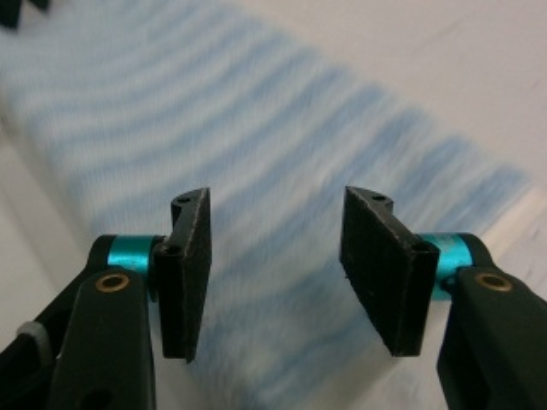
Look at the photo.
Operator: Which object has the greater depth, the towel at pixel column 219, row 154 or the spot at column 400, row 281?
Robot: towel at pixel column 219, row 154
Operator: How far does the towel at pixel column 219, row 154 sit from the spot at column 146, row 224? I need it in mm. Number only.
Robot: 47
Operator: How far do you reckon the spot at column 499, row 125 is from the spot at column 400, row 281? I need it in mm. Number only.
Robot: 148
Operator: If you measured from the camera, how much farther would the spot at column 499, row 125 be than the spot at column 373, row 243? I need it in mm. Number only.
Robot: 99
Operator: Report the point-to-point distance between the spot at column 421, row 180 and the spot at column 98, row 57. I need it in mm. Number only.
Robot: 184
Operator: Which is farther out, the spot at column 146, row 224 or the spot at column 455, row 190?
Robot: spot at column 455, row 190
